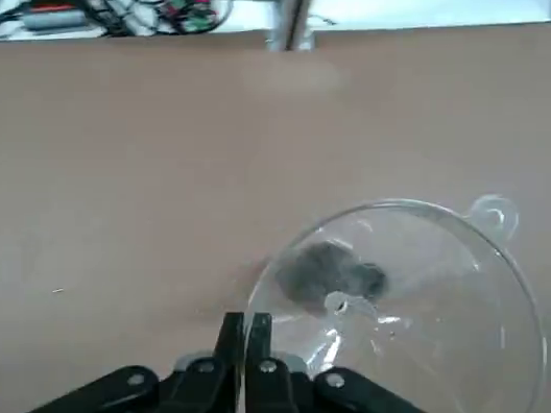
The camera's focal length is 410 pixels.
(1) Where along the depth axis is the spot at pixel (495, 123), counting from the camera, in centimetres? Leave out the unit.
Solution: 67.3
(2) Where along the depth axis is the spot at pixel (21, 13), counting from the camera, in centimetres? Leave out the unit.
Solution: 61.4
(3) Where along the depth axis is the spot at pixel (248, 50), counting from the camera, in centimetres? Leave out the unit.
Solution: 65.7
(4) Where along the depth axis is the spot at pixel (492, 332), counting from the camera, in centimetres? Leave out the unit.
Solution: 15.3
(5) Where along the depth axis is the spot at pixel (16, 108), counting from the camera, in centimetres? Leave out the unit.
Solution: 60.9
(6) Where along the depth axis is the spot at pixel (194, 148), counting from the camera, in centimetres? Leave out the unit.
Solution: 62.3
